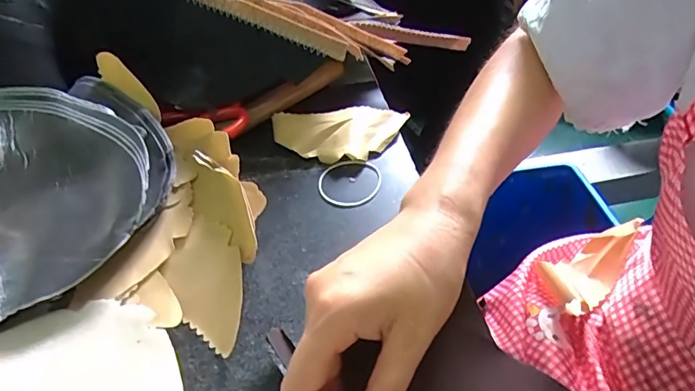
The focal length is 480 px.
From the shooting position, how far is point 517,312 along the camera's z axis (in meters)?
0.395

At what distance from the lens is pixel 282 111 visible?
0.476 m

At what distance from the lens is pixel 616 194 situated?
1.097 m

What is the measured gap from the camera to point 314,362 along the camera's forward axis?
230mm

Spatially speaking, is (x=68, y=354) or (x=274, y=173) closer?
(x=68, y=354)

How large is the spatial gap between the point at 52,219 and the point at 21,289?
52 mm

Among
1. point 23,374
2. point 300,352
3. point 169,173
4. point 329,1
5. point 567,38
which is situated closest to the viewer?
point 300,352

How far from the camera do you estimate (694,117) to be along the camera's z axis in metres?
0.241

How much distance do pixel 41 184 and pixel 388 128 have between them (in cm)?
29.1

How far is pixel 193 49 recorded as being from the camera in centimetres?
47.4

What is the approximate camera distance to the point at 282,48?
1.436 ft

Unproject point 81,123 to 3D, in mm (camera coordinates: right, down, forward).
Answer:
(-205, -55, 371)

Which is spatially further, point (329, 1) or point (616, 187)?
point (616, 187)

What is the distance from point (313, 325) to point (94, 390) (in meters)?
0.140

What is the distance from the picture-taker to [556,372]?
349mm

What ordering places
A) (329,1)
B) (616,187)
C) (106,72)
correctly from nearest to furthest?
(106,72) → (329,1) → (616,187)

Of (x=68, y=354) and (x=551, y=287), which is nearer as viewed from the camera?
(x=68, y=354)

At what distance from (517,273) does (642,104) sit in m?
0.182

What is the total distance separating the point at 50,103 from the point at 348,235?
0.838 feet

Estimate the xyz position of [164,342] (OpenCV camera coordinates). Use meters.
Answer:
(-0.112, 0.090, 0.296)

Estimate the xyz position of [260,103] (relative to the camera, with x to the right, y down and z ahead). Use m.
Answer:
(-0.084, -0.089, 0.463)

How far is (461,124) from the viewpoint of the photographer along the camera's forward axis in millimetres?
339

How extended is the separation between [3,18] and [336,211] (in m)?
0.324
